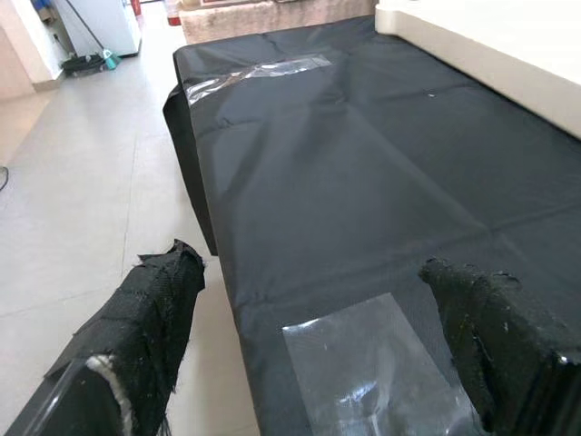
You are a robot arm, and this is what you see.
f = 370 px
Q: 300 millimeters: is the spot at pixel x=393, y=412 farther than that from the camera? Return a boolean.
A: False
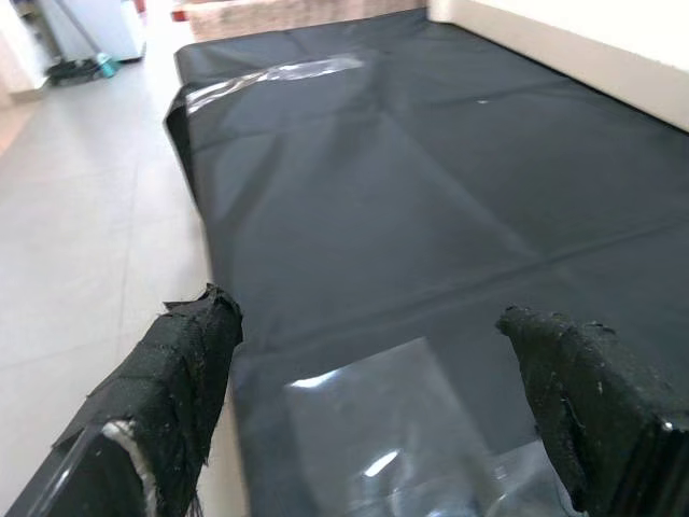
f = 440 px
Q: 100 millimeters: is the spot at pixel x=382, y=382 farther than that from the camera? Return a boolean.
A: True
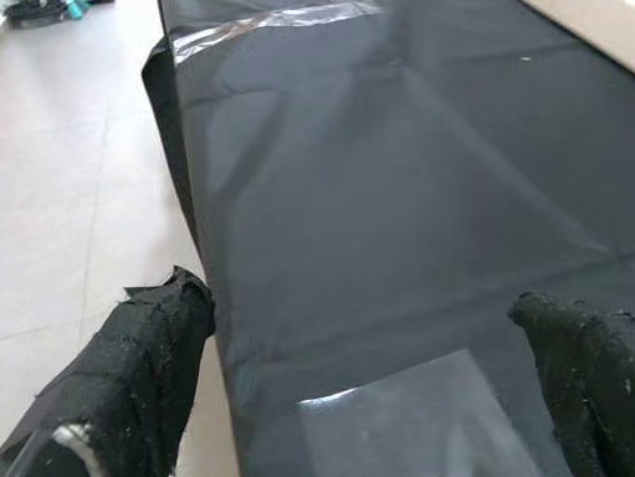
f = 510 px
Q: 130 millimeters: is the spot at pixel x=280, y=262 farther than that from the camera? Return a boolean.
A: True
